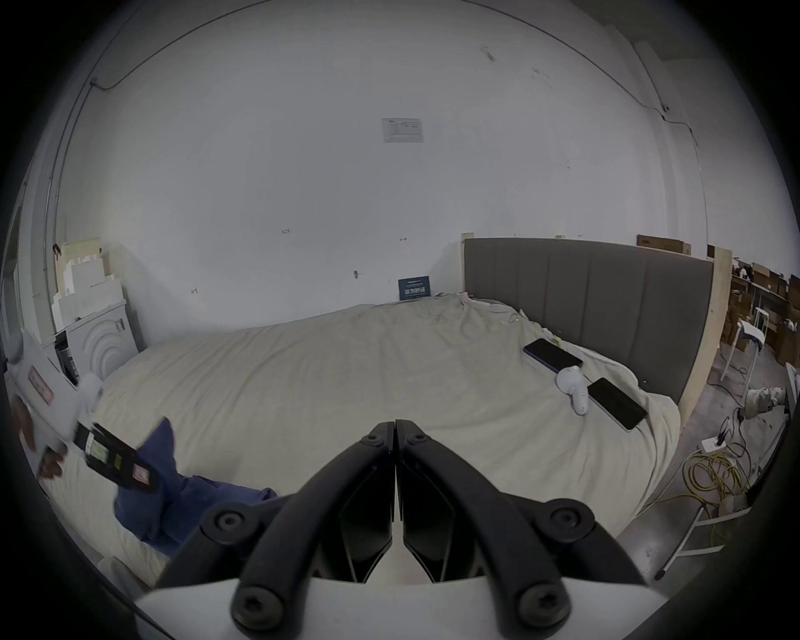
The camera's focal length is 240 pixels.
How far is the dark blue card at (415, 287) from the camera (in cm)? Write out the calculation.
True size ≈ 17.2 cm
Edges: (399, 290), (429, 286)
Size in pixels = √((429 − 399)² + (290 − 286)²) = 30 px
Depth = focal length × true size ÷ size in pixels = 240 × 17.2 ÷ 30 = 137.6 cm
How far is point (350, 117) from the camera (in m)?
0.946
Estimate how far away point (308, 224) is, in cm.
108.9
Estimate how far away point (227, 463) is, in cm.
30.7
